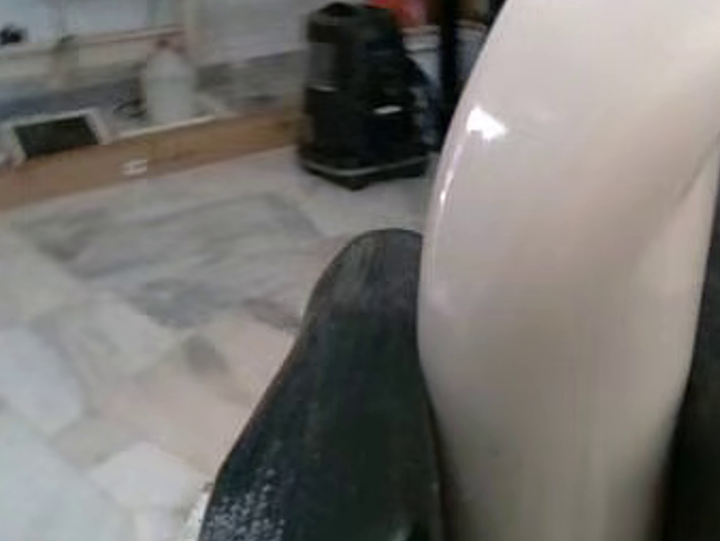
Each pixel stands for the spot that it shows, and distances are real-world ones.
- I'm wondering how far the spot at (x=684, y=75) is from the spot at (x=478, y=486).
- 4.2 cm
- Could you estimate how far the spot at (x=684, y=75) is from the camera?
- 7.7 cm
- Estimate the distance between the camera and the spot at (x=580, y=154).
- 7.2 cm
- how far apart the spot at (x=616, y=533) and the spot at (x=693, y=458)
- 1.0 cm
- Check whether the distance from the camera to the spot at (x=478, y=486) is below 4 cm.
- nope
